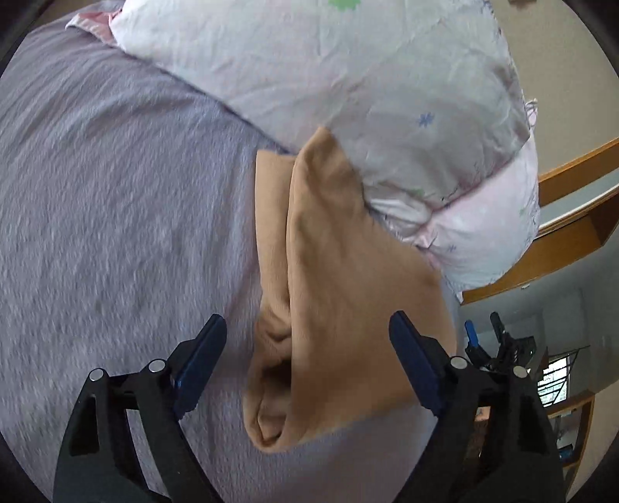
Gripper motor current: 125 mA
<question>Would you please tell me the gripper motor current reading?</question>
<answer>The gripper motor current is 125 mA.</answer>
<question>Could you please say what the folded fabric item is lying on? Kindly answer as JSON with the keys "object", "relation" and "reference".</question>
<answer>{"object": "folded fabric item", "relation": "on", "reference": "bed"}</answer>
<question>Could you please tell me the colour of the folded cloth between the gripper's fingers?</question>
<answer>The folded cloth is tan.</answer>
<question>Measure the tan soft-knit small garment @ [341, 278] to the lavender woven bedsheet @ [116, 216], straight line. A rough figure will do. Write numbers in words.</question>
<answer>One hundred sixty-two millimetres</answer>
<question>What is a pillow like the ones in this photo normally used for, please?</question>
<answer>Resting the head on</answer>
